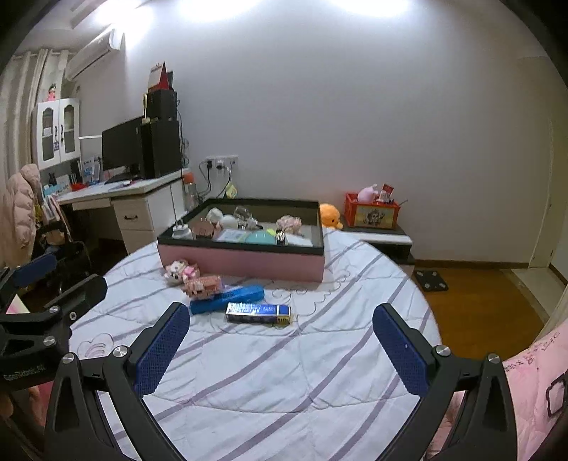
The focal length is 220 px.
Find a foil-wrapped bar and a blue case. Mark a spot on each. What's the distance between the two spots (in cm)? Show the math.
Foil-wrapped bar: pixel (258, 313), depth ≈ 25.3 cm
Blue case: pixel (227, 300), depth ≈ 27.2 cm
Offset in the image plane ≈ 4.3 cm
Depth offset = 27.2 - 25.3 = 1.9 cm
Total distance = √(offset in the image plane² + depth offset²) = √(4.3² + 1.9²) = 4.7 cm
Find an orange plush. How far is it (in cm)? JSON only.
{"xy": [330, 215], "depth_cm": 118.4}
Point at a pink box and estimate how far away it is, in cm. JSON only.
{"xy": [241, 261], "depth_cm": 32.6}
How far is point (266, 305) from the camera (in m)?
0.264
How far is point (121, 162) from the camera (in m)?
1.275
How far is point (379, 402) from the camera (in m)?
0.146
